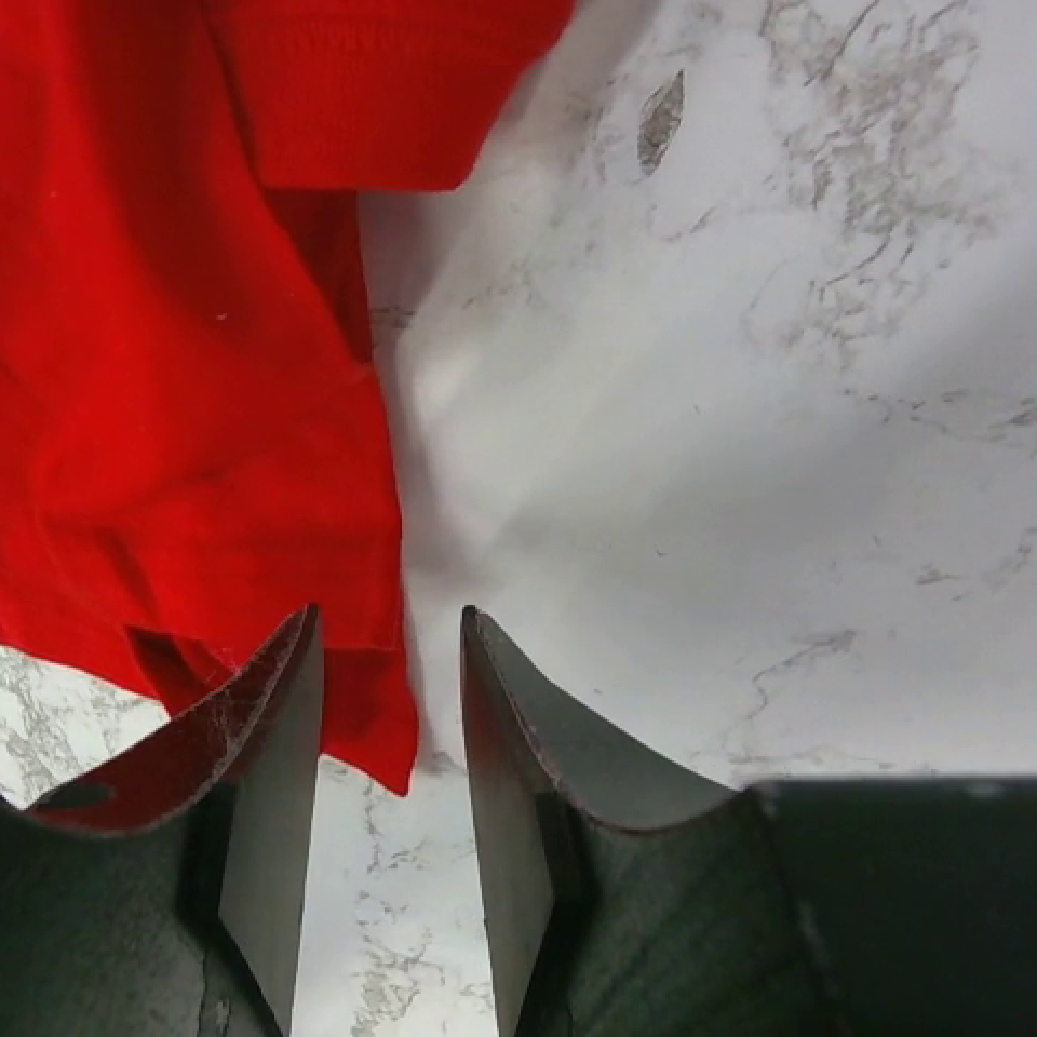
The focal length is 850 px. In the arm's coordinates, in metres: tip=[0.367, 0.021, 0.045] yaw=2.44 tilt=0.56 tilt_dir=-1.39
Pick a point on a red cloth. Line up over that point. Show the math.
Red cloth: pixel (37, 258)
Going straight down, the gripper lands at: (465, 543)
Offset right in the image: about -0.073 m
Offset up in the image: about 0.057 m
Image right, in the arm's axes = (cos(yaw), sin(yaw)) = (cos(2.44), sin(2.44)) = (-0.764, 0.645)
Image up, in the arm's axes = (-sin(yaw), cos(yaw)) = (-0.645, -0.764)
Move = offset right * image right + offset up * image up = -0.073 * (-0.764, 0.645) + 0.057 * (-0.645, -0.764) = (0.019, -0.091) m
Target = tip + move = (0.367, 0.021) + (0.019, -0.091) = (0.386, -0.070) m
Length of the move = sqrt(0.019^2 + (-0.091)^2) = 0.093 m
Lined up before moving (within 0.02 m)? 0.093 >= 0.02, so no
